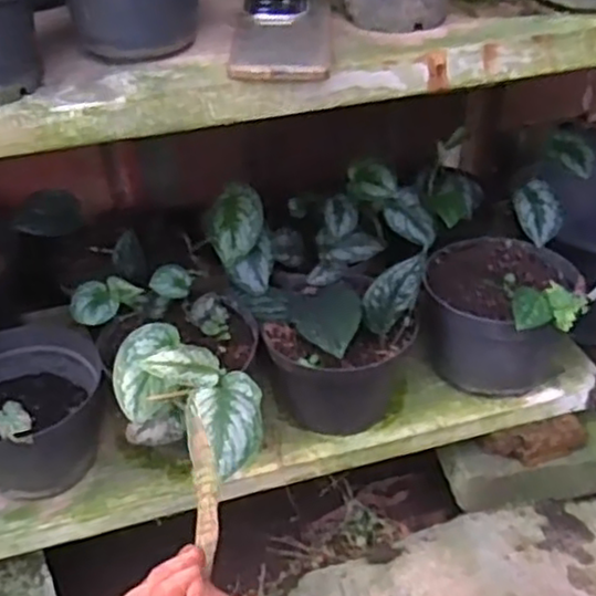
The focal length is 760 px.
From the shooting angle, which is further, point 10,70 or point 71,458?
point 71,458

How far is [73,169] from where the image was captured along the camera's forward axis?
1051 millimetres

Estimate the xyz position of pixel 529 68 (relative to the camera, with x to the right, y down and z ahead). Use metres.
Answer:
(0.189, -0.189, 0.636)

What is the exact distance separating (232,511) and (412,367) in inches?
12.83

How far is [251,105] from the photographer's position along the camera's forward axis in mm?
582

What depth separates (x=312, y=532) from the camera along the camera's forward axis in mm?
1067

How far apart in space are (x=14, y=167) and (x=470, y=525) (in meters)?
0.738

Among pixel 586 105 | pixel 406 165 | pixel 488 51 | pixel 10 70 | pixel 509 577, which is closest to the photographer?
pixel 10 70

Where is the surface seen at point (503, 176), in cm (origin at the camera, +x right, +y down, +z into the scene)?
(38.6, -22.9, 145.3)

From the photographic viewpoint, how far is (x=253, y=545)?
3.437ft

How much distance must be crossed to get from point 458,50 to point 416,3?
5.3 cm

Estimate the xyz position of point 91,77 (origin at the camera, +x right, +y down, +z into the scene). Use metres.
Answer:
(-0.159, -0.169, 0.582)

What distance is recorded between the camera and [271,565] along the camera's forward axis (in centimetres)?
103.5

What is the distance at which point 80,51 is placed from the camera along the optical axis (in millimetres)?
615

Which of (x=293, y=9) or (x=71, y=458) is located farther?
(x=71, y=458)

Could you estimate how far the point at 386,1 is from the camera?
2.030 feet

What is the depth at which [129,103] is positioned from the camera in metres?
0.553

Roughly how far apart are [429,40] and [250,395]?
33.1 cm

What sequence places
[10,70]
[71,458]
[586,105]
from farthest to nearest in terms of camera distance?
1. [586,105]
2. [71,458]
3. [10,70]

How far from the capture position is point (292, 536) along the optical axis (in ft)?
3.473

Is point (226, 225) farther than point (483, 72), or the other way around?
point (226, 225)

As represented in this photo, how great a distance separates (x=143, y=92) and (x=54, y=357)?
0.409 m

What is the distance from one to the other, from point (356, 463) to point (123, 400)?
1.026 ft
